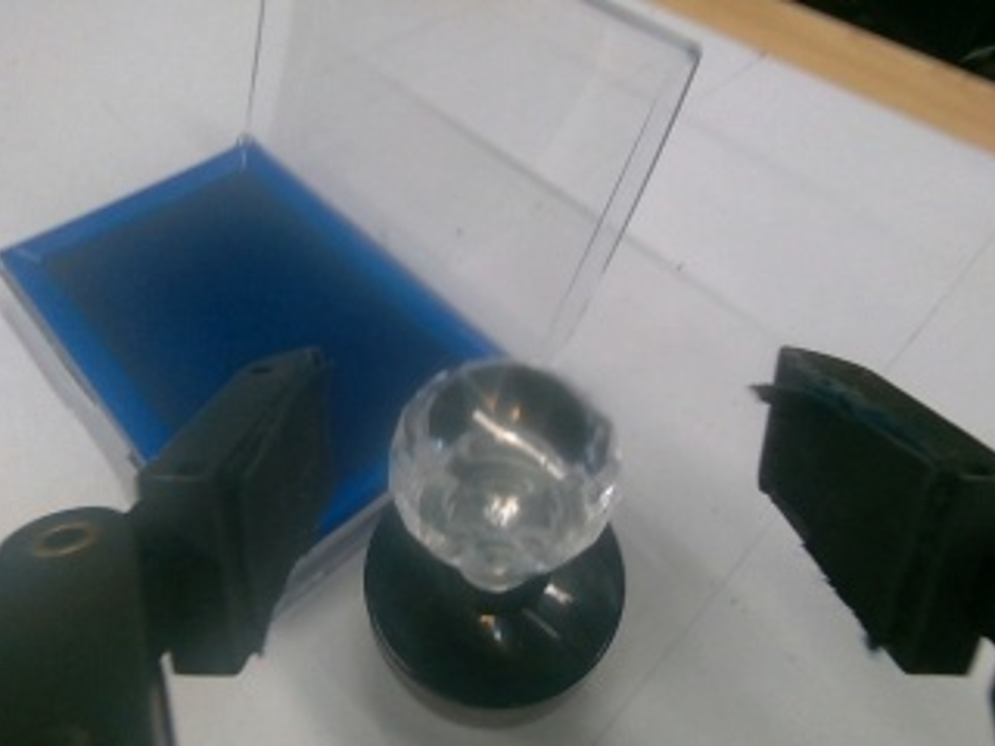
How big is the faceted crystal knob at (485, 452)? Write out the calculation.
Physical size ≈ 3.2 cm
Edge pixels: (423, 390), (581, 549)
Apparent size = √((581 - 423)² + (549 - 390)²) = 224 px
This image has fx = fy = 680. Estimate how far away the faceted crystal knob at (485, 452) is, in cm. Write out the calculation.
Distance from the camera = focal length × physical size / apparent size = 680 × 3.2 / 224 = 9.7 cm
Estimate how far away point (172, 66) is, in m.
0.281
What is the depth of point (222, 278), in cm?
19.2
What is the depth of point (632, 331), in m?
0.205
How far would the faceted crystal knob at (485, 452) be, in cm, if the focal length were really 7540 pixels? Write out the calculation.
Distance from the camera = focal length × physical size / apparent size = 7540 × 3.2 / 224 = 107.7 cm
